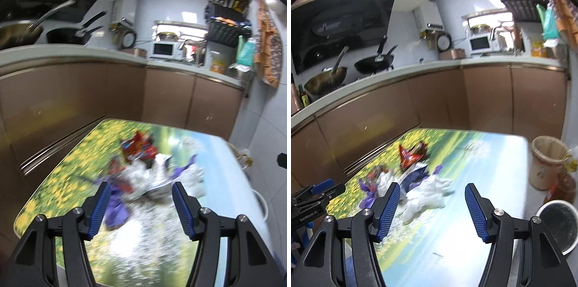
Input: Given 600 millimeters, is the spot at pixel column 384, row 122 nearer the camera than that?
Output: no
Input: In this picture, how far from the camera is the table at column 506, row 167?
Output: 353 millimeters
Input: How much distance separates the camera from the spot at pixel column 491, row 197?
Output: 287 millimeters
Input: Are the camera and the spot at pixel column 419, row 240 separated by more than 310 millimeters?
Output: no
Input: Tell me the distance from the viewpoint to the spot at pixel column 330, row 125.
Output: 505 millimeters
